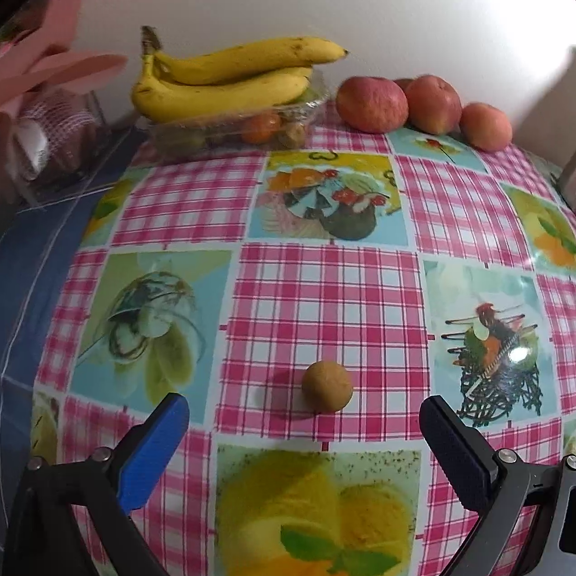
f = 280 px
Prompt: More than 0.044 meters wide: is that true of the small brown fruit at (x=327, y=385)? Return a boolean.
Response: false

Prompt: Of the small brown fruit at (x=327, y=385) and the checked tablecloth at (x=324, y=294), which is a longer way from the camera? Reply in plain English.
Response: The checked tablecloth is the more distant one.

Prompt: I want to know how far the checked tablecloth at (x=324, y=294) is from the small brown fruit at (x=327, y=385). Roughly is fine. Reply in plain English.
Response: It comes to 0.06 meters.

